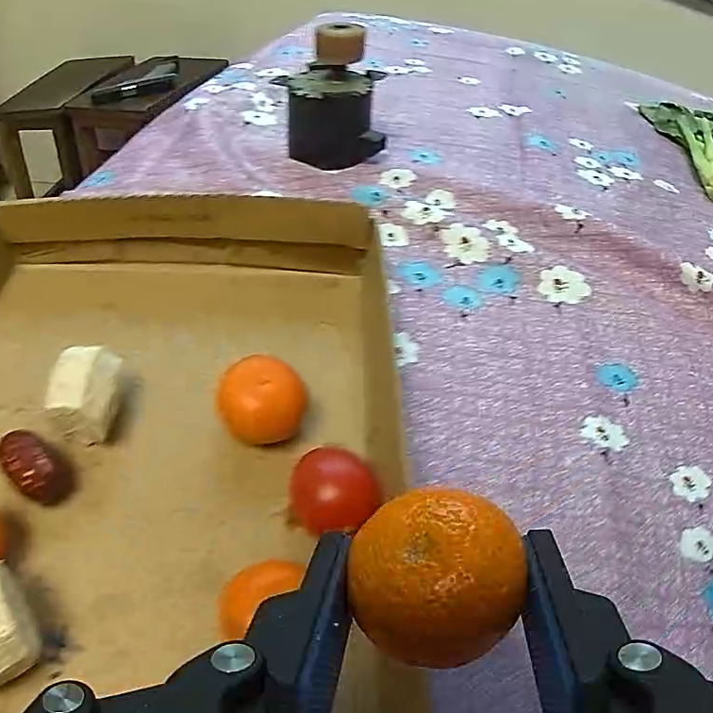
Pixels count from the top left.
If the red tomato seen at x=334, y=491 were picked up and set down right beside the orange seen at x=439, y=559, would it have moved mostly toward the camera or away from the camera? Answer in JSON.

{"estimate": "toward the camera"}

Moving straight from the camera at a steady speed, which of the red tomato seen at x=334, y=491 or the orange seen at x=439, y=559 would be reached later? Answer in JSON.

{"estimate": "the red tomato"}

